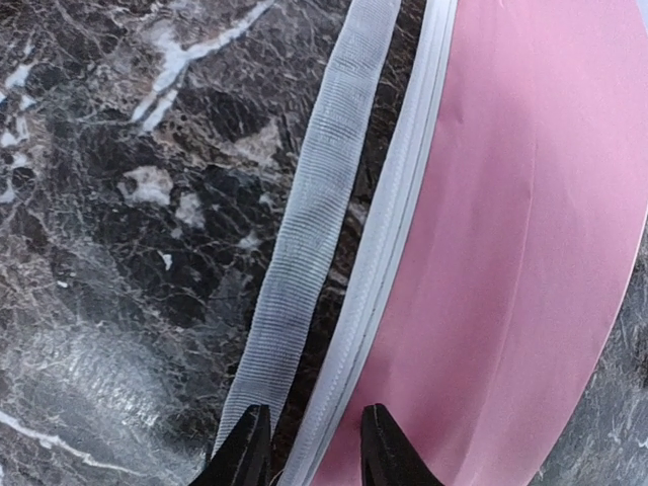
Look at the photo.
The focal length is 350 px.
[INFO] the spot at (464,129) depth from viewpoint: 0.12 m
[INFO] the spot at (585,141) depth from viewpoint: 0.13 m
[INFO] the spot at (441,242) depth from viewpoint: 0.12 m
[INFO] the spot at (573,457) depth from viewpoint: 0.16 m
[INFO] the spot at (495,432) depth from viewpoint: 0.13 m
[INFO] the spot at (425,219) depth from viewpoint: 0.11 m
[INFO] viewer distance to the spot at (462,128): 0.12 m
